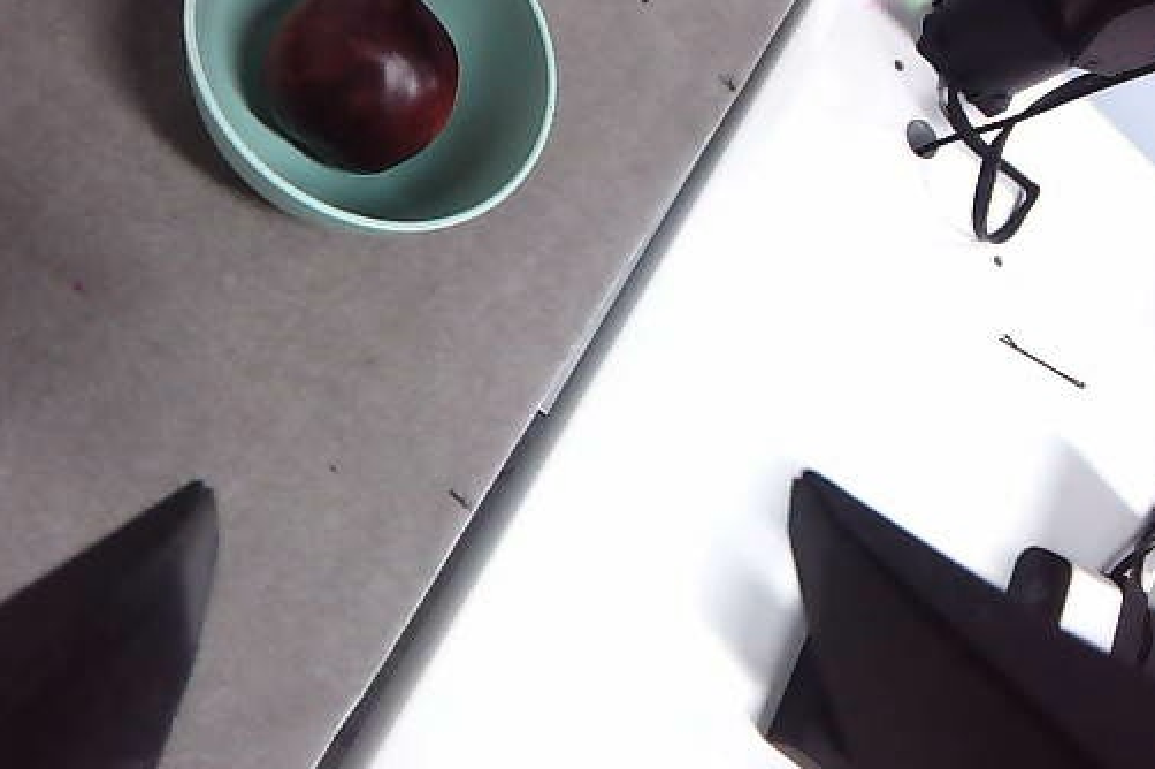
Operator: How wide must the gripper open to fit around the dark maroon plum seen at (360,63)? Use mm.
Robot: around 59 millimeters
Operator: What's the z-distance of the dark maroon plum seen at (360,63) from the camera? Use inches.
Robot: around 12.4 inches
